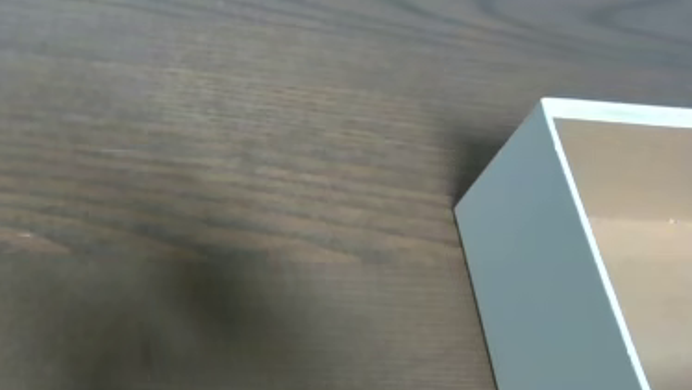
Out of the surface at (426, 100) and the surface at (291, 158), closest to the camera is the surface at (291, 158).
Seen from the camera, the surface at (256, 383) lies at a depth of 28.9 centimeters.
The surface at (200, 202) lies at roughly 33.9 centimeters from the camera.
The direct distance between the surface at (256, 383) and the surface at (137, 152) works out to 15.3 centimeters.
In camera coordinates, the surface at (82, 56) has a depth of 37.4 centimeters.
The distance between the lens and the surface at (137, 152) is 34.6 centimeters.
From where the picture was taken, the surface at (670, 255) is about 40.8 centimeters away.
